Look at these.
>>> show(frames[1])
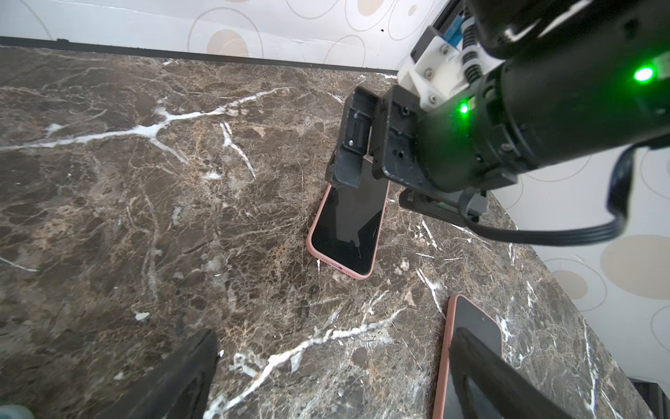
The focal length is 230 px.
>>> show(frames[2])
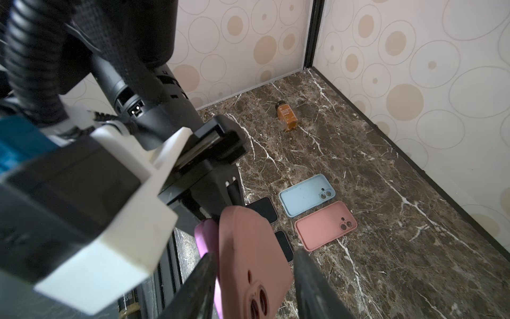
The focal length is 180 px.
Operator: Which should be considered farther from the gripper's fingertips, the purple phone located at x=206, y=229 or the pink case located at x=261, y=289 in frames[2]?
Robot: the purple phone
